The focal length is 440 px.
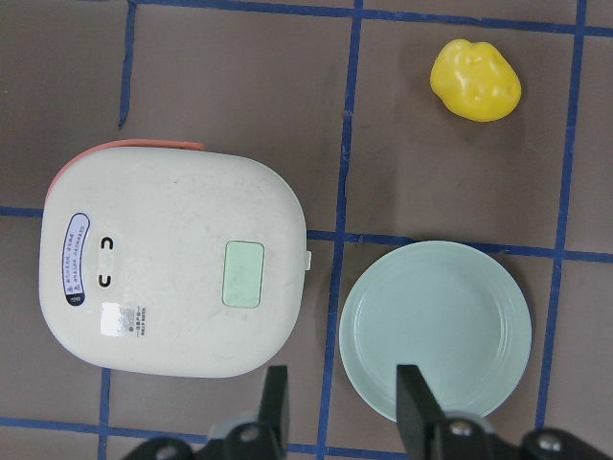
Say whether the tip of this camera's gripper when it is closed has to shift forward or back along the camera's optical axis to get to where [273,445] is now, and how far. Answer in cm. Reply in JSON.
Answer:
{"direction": "back", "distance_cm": 5.2}

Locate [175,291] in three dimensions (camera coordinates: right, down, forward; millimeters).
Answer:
(-94, 44, 304)

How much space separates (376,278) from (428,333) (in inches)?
3.39

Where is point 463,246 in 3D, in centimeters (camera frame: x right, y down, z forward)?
(15.7, 2.1, 46.2)

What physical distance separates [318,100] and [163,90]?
171 mm

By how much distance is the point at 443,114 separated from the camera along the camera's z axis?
47.9 centimetres

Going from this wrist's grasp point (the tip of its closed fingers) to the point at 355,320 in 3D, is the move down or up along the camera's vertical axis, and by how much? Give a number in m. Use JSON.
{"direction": "down", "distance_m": 0.040}

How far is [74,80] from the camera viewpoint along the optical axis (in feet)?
1.594

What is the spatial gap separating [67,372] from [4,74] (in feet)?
1.114

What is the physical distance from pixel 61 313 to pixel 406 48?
41.2 centimetres

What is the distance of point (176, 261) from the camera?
0.303 metres

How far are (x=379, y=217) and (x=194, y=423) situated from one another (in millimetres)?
311

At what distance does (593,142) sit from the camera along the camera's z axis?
0.477m

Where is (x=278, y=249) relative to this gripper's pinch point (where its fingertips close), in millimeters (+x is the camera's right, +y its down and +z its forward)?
(-35, -44, 149)

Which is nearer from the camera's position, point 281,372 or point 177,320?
point 281,372

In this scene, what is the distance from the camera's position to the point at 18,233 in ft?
1.614

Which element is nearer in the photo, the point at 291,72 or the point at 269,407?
the point at 269,407

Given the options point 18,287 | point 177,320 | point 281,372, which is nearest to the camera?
point 281,372

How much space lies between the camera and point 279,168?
0.487m

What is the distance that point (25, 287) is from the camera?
0.494 m

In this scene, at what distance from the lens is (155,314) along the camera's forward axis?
30.5cm

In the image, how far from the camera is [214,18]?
18.94 inches

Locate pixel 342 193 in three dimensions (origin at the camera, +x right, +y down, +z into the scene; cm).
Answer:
(3.3, -3.7, 48.6)

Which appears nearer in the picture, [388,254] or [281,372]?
[281,372]

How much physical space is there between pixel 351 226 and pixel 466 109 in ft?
0.551

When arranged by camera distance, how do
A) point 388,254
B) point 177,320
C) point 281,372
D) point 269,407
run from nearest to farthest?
point 269,407 < point 281,372 < point 177,320 < point 388,254

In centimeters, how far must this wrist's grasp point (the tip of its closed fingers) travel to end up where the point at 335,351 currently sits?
34.2
